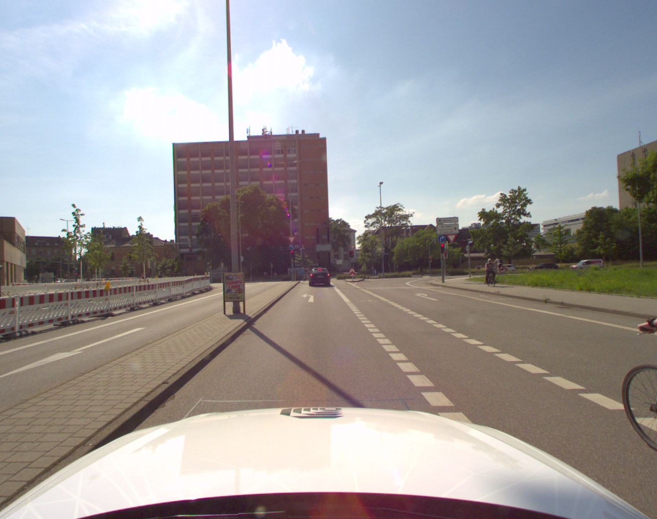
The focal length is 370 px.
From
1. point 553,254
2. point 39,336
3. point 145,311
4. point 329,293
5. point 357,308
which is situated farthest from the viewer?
point 553,254

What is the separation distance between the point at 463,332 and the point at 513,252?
59544mm

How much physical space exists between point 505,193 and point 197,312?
7290 cm

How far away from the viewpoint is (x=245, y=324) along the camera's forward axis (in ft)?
30.4

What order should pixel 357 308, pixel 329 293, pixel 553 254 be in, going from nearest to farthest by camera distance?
pixel 357 308 → pixel 329 293 → pixel 553 254

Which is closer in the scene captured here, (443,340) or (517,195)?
(443,340)

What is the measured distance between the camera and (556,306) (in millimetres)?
14124

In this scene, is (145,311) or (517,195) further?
(517,195)

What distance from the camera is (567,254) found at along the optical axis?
8177 centimetres

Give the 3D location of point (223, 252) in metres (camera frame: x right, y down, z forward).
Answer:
(-21.88, -1.32, 76.19)

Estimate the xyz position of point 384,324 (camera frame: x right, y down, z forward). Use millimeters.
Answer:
(1482, 1715, 10114)

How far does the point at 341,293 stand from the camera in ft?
69.9

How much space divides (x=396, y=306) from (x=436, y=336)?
19.8 feet

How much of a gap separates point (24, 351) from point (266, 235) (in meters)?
69.6

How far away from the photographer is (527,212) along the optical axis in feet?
231

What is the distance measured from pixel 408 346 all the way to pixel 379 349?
70 cm

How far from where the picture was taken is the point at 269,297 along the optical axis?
17.4m

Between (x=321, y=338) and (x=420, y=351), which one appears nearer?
(x=420, y=351)

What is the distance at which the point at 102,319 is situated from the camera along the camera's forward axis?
40.6ft

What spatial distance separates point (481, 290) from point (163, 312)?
16.7 meters

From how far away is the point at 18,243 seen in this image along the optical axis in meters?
39.8

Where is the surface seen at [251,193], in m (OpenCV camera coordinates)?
(-16.10, -13.42, 76.37)

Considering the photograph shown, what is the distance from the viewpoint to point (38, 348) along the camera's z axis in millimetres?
7555
